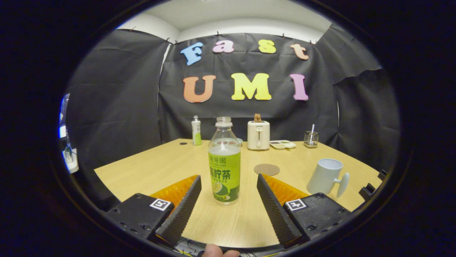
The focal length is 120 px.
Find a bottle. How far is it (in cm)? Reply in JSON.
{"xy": [223, 144], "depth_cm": 17.9}
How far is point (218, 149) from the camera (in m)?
0.17
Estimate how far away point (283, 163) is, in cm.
40.3
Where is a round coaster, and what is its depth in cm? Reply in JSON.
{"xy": [269, 170], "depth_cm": 35.0}
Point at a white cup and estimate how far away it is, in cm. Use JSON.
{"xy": [319, 182], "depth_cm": 17.4}
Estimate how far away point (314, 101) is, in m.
0.85
